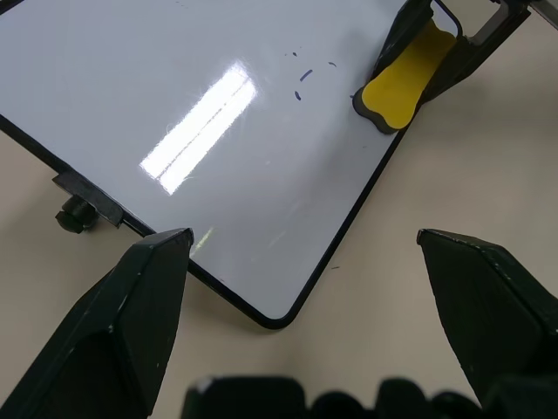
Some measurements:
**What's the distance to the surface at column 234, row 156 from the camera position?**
about 0.169 m

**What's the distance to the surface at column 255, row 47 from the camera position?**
about 0.185 m

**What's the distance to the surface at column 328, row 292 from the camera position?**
about 0.192 m

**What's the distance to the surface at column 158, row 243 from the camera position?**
about 0.079 m

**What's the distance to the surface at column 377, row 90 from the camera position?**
about 0.201 m

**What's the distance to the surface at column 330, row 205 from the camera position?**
about 0.189 m

